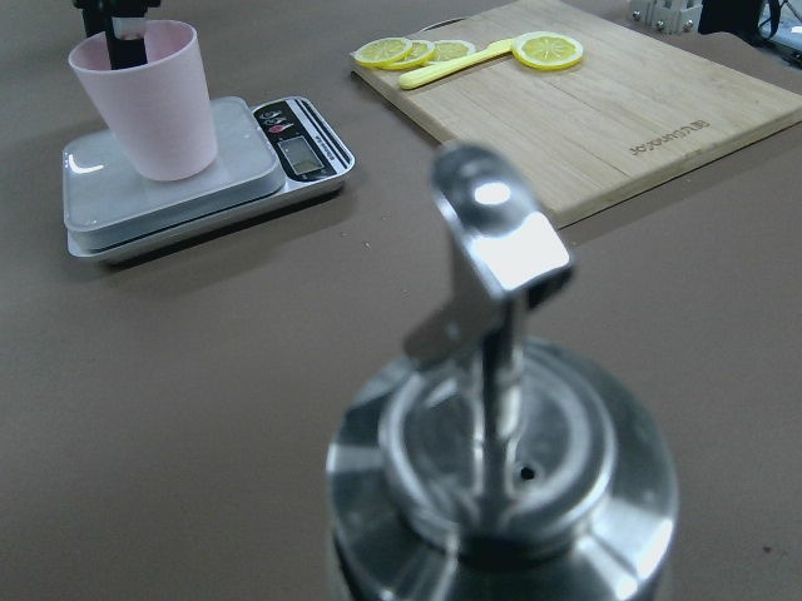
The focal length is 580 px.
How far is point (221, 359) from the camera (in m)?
0.33
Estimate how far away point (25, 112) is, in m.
0.61
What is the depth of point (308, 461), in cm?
27.4
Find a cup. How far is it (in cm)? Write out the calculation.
Pixel: (154, 105)
Endpoints: (100, 113), (207, 91)
Size in pixels = √((207 − 100)² + (113 − 91)²) = 109 px
Actual size ≈ 6.5 cm
Distance = focal length × actual size / size in pixels = 580 × 6.5 / 109 = 34.6 cm
